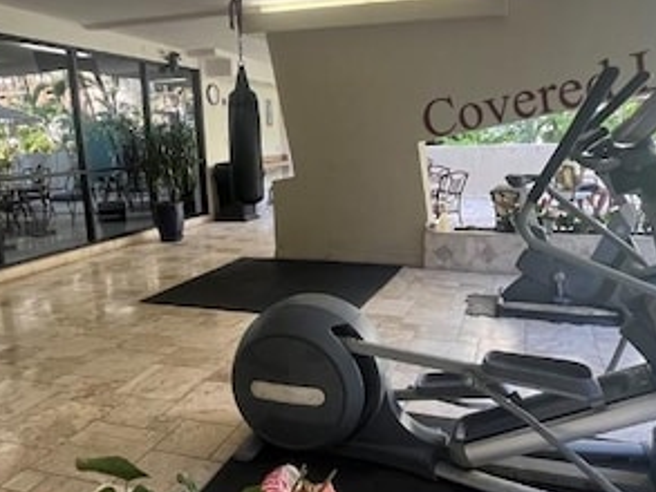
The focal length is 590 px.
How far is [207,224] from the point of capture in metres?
9.40

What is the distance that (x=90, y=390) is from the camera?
3.30m

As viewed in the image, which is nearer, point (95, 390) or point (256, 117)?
point (95, 390)

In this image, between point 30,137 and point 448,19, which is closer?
point 448,19

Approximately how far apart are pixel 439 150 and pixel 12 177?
6.82m

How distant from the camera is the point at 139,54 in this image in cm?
827

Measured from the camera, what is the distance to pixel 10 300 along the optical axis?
536 cm

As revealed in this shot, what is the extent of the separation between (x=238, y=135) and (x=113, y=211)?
4.56 m

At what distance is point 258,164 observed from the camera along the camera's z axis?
424cm

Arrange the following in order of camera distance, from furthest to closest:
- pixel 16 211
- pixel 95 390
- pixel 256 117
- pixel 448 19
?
pixel 16 211
pixel 448 19
pixel 256 117
pixel 95 390

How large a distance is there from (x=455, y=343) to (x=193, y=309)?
219 cm

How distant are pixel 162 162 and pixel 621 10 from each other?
5.42 m

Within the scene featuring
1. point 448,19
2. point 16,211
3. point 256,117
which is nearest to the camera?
point 256,117

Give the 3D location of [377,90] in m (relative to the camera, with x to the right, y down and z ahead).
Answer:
(0.47, -1.49, 5.80)

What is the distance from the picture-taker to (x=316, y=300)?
2.43 metres

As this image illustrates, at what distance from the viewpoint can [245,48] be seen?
29.9 feet

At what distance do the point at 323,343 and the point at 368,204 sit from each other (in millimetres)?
4006

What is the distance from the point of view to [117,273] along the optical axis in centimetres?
631

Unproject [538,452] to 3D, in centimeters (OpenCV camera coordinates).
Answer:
(81, 80, 227)

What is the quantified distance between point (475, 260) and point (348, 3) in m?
2.68

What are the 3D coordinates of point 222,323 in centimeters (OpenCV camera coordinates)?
(-81, 60, 448)

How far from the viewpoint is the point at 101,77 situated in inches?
308

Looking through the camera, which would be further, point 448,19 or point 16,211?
point 16,211
